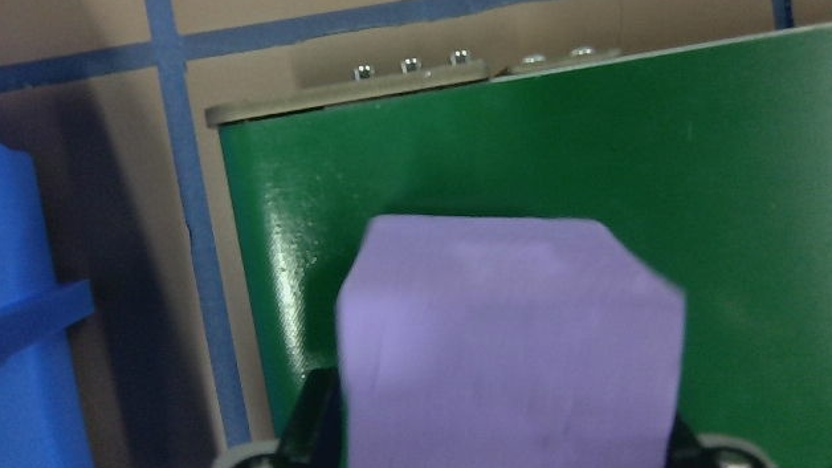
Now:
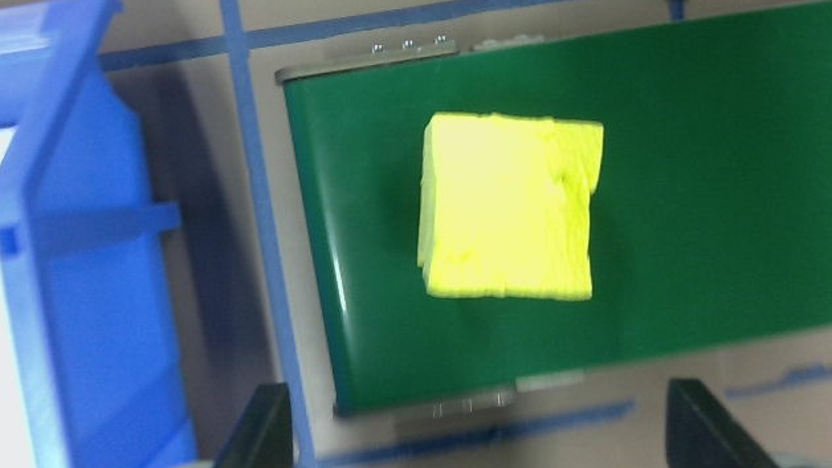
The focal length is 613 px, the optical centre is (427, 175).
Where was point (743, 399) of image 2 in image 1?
out of view
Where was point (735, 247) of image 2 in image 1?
out of view
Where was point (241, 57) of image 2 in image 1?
[176, 72]
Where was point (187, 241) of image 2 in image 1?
[104, 331]
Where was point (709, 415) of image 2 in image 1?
on the gripper
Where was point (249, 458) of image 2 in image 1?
on the gripper
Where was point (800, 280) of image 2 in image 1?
out of view
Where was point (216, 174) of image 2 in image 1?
[143, 237]
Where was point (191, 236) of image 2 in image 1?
[110, 324]
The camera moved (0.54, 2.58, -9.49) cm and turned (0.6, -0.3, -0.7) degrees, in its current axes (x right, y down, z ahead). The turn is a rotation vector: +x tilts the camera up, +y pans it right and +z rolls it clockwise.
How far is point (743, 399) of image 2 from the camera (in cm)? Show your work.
Same point in image 1: out of view, so can't triangulate
Depth by eye: about 34.3 cm
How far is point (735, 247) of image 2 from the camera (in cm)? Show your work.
Same point in image 1: out of view, so can't triangulate
Depth by eye: about 27.2 cm
